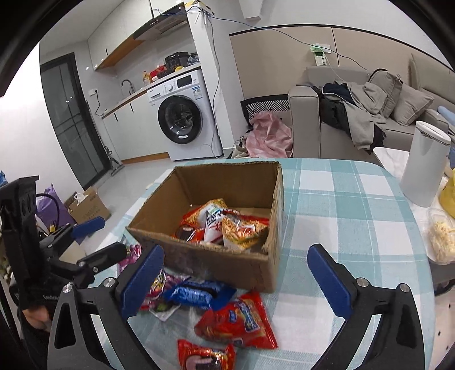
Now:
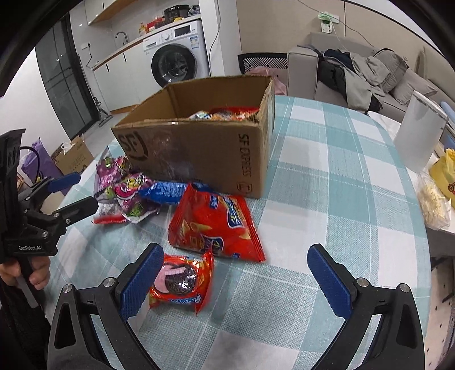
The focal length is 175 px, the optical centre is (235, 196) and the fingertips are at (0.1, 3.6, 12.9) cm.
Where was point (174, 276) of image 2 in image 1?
[203, 365]
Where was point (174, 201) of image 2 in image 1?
[197, 305]
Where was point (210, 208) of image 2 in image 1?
[229, 321]
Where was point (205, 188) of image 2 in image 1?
[223, 291]
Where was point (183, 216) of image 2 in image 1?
[207, 325]
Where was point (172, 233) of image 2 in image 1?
[198, 329]
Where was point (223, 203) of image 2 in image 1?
[240, 315]
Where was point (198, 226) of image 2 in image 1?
[221, 334]
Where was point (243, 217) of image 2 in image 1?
[258, 317]
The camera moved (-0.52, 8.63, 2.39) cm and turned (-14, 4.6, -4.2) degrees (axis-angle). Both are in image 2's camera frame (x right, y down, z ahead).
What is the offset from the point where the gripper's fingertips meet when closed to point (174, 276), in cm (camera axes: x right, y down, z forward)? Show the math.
Match in image 1: (203, 365)
Lens distortion: too large to triangulate
Estimated depth ≈ 15.3 cm
Right of the camera ≈ -6.0 cm
Down from the camera ≈ 8.0 cm
Offset = (right, down, depth) - fingertips = (-6.0, 8.0, 15.3) - (0.1, 3.6, 12.9) = (-6.1, 4.4, 2.4) cm
Between the fingers? no
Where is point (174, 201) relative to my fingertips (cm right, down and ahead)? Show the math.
Match in image 1: (197, 305)
Lens distortion: too large to triangulate
Estimated depth ≈ 20.3 cm
Right of the camera ≈ -7.4 cm
Down from the camera ≈ 0.6 cm
Offset = (right, down, depth) - fingertips = (-7.4, 0.6, 20.3) - (0.1, 3.6, 12.9) = (-7.5, -3.0, 7.4) cm
Between the fingers? no
